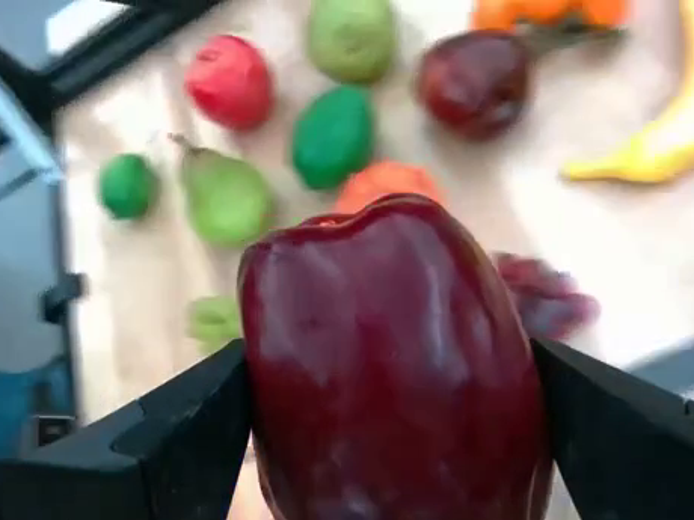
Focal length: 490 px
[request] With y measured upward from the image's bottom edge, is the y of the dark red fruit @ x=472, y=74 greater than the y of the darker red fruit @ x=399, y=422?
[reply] yes
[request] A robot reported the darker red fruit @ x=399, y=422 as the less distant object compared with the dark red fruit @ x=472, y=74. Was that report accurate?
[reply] yes
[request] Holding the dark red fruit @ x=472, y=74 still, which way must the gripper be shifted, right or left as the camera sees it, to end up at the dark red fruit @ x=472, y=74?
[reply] right
